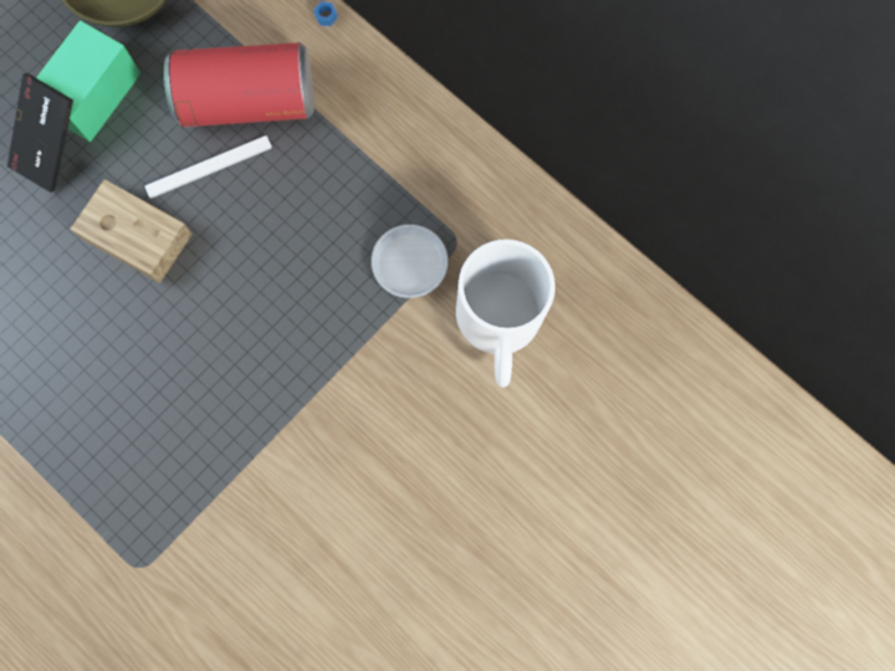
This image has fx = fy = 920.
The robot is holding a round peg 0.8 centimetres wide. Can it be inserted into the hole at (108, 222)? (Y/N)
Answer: Y.
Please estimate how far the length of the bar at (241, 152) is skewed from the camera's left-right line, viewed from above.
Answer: About 25 degrees.
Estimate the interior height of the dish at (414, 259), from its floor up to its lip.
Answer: About 0.9 centimetres.
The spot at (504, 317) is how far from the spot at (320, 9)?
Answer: About 34.4 centimetres.
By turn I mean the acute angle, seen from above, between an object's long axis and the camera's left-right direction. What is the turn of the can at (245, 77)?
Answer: About 5 degrees.
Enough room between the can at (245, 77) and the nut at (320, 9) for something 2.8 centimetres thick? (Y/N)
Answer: Y.
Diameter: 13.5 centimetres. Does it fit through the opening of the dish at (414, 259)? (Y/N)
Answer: N.
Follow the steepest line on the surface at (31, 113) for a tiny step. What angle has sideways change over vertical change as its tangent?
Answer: About 48 degrees.
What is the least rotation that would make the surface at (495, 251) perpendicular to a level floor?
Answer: About 0 degrees.
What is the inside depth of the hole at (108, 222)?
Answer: About 0.6 centimetres.
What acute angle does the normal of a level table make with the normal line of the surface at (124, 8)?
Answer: About 3 degrees.
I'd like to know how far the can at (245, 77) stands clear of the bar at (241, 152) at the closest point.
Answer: About 1.4 centimetres.
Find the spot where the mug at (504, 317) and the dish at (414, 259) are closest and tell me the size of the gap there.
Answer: About 1.9 centimetres.
